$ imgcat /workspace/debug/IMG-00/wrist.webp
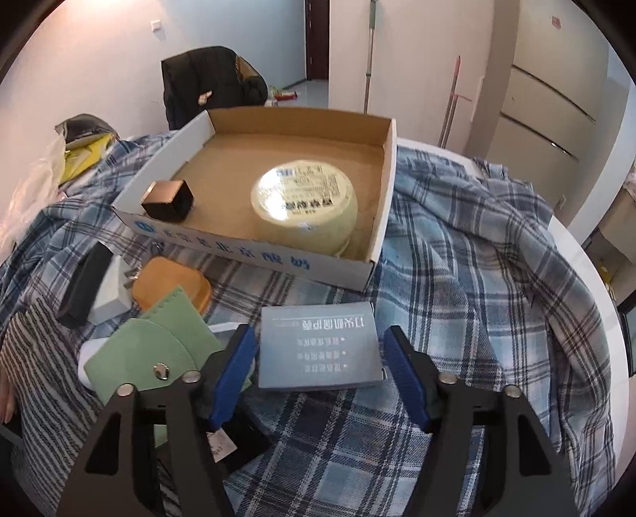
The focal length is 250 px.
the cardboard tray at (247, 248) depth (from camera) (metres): 0.149
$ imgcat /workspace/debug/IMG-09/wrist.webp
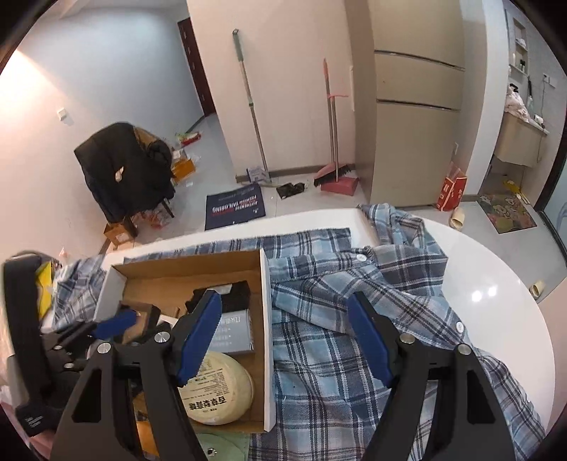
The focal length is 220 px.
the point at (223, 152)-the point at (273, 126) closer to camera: point at (273, 126)
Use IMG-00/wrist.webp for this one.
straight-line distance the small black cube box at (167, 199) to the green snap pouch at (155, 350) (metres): 0.130
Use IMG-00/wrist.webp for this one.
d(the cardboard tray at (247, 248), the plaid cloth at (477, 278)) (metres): 0.174
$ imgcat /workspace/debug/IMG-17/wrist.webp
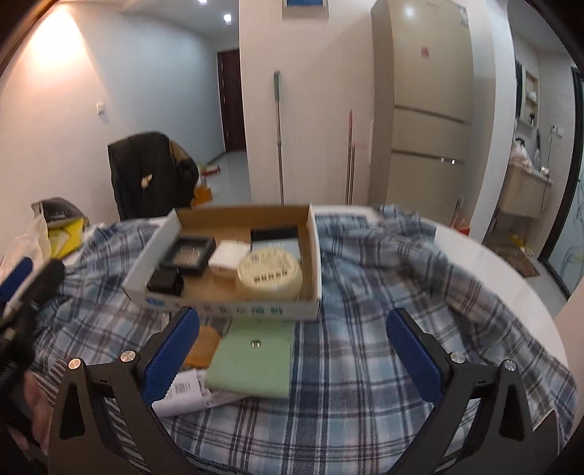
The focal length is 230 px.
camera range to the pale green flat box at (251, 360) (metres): 0.177
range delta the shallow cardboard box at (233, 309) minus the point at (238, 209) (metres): -0.133
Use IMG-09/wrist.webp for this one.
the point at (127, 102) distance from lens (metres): 1.628
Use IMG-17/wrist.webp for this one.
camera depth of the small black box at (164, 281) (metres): 0.238
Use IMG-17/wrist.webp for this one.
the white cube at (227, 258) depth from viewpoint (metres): 0.283
